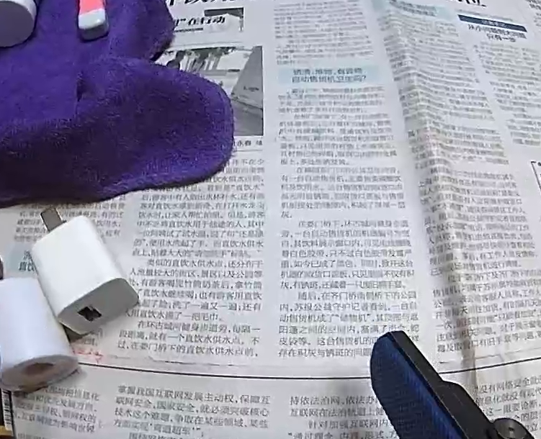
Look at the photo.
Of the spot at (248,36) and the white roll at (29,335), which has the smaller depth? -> the white roll at (29,335)
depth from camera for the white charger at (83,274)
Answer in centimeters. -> about 12.8 centimeters
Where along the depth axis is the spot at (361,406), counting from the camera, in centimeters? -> about 13.3 centimeters
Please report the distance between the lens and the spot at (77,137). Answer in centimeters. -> about 14.8 centimeters
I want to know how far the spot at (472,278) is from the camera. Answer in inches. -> about 5.9 inches
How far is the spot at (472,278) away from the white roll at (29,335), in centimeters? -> about 15.1 centimeters
